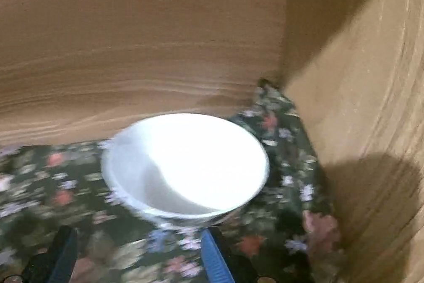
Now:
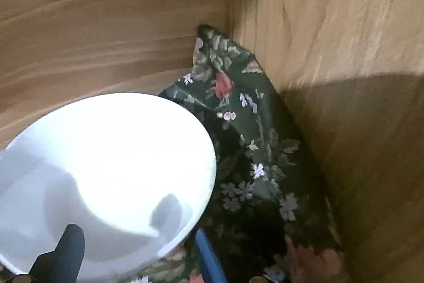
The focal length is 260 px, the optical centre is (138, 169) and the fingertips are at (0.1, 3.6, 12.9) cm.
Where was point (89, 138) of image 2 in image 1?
[177, 142]
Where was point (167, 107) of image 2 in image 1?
[236, 130]
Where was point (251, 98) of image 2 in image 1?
[289, 131]
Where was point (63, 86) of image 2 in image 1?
[159, 100]
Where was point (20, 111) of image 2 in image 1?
[123, 111]
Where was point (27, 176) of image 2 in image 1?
[131, 160]
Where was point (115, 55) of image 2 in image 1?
[199, 87]
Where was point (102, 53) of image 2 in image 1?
[190, 84]
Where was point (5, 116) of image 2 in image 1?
[108, 112]
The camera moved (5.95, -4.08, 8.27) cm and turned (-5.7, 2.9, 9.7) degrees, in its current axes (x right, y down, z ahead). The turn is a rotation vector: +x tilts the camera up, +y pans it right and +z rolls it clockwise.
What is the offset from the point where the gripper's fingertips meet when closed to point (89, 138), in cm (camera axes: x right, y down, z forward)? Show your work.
Same point in image 1: (177, 142)
Lens distortion: small
Without the rotation = (177, 142) rotated by (5.7, -2.9, -9.7) degrees = (157, 111)
Disparity in x = 157 - 89 = 68 px
Pixels from centre = 157 - 138 = 19 px
Depth = (focal length * move right - pixels from centre * move ahead) / disparity = (260 * 5.95 - 19 * 8.27) / 68 = (1547 - 157.13) / 68 = 1389.87 / 68 = 20.4 cm
Right of the camera = (x - centre x) * depth / focal length = (89 - 138) * 20.4 / 260 = -3.8 cm
Down from the camera = (y - centre y) * depth / focal length = (138 - 169) * 20.4 / 260 = -2.4 cm
Offset = (right, down, depth) - fingertips = (-3.8, -2.4, 20.4) - (0.1, 3.6, 12.9) = (-3.9, -6.0, 7.5) cm
Between the fingers? no
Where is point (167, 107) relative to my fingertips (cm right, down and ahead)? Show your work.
Same point in image 1: (236, 130)
Lens distortion: too large to triangulate
Depth by eye: about 18.0 cm
Right of the camera = (x - centre x) * depth / focal length = (167 - 138) * 18.0 / 260 = 2.0 cm
Down from the camera = (y - centre y) * depth / focal length = (107 - 169) * 18.0 / 260 = -4.3 cm
Offset = (right, down, depth) - fingertips = (2.0, -4.3, 18.0) - (0.1, 3.6, 12.9) = (1.9, -7.9, 5.1) cm
Between the fingers? no
